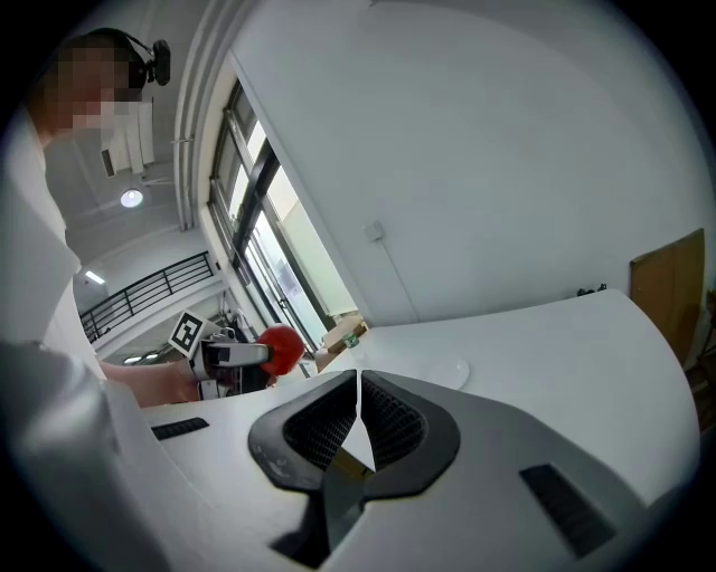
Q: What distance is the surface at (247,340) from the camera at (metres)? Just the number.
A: 3.123
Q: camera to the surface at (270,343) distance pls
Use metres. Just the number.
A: 0.216
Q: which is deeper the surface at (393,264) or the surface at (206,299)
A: surface at (206,299)
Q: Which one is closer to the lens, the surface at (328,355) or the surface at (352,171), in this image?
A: surface at (352,171)
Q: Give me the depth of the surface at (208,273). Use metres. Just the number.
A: 3.976
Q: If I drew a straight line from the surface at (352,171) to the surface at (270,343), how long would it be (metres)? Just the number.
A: 0.836
